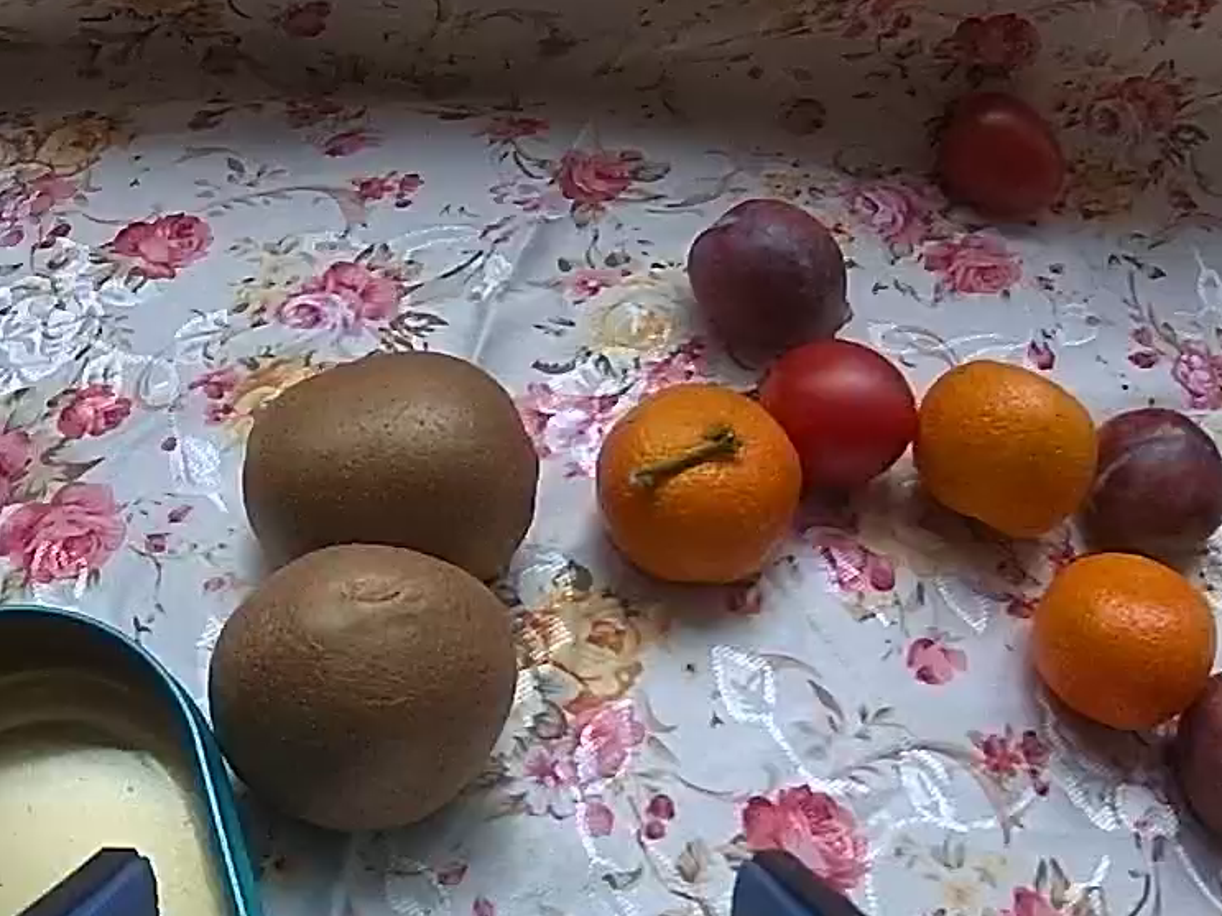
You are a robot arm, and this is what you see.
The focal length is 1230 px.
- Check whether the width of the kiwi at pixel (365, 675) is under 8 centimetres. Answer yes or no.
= Yes.
